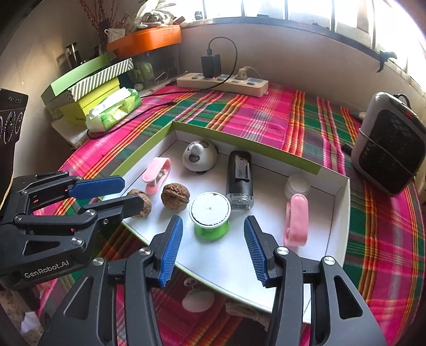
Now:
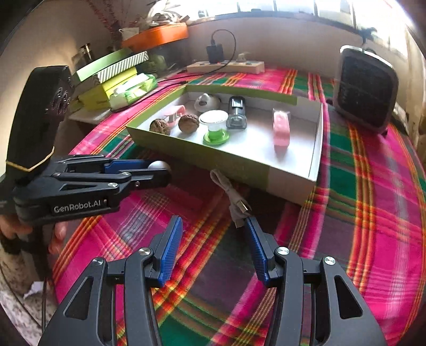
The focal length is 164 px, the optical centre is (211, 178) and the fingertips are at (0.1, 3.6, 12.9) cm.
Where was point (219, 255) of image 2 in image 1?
out of view
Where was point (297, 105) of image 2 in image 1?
[318, 175]
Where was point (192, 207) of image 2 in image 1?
[185, 320]
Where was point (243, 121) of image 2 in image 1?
[248, 202]
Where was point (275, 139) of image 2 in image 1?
[291, 241]
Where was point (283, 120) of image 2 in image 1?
[302, 212]
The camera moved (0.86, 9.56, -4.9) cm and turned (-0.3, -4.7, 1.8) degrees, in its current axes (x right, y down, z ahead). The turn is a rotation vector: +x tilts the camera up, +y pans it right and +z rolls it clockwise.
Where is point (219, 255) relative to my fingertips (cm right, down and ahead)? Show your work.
Same point in image 1: out of view, so can't triangulate
Depth ≈ 11.8 cm
Right of the camera ≈ 0.6 cm
Down from the camera ≈ 6.0 cm
From the fingertips = (right, down, depth) − fingertips = (0.6, 6.0, 11.8) − (0.1, 3.6, 12.9) = (0.5, 2.4, -1.1) cm
Is that point where the fingertips would close? no
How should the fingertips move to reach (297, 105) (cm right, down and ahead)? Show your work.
Same point in image 1: (318, 175)
Lens distortion: too large to triangulate
Depth ≈ 19.4 cm
Right of the camera ≈ 12.2 cm
Down from the camera ≈ -10.5 cm
From the fingertips = (right, down, depth) − fingertips = (12.2, -10.5, 19.4) − (0.1, 3.6, 12.9) = (12.1, -14.1, 6.5) cm
Is that point where the fingertips would close? no
